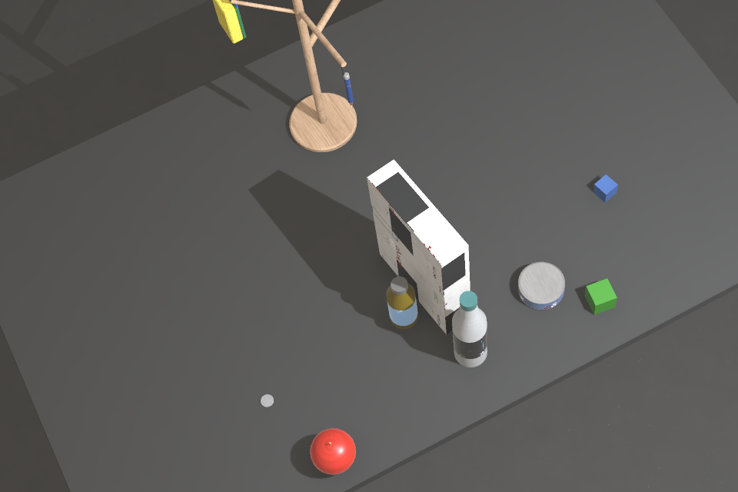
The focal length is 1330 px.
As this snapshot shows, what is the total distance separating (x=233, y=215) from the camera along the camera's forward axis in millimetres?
2590

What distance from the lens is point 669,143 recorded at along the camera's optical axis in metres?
2.58

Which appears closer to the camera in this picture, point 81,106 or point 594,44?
point 594,44

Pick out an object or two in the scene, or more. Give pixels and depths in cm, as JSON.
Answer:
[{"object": "bottle", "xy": [470, 331], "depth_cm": 227.3}, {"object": "can", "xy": [541, 285], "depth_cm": 242.9}]

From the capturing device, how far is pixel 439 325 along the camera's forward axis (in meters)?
2.44

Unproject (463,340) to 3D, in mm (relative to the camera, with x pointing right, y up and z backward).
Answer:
(164, -164, -2302)

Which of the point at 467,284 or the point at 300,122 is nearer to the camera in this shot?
the point at 467,284

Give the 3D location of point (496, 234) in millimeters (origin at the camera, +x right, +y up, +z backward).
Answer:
(241, 23, -2524)

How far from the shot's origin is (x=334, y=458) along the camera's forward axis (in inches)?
89.74

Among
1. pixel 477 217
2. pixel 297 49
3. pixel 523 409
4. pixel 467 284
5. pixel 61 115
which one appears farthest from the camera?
pixel 61 115

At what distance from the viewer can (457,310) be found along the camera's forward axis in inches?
93.62

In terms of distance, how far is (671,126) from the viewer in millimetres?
2598

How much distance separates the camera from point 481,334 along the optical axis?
228.9 centimetres

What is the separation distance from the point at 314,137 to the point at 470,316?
58.8 cm

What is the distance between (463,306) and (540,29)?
0.77 metres

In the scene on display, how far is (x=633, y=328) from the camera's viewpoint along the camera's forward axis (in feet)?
7.92

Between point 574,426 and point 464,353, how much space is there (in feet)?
2.69

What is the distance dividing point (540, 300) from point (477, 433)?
755mm
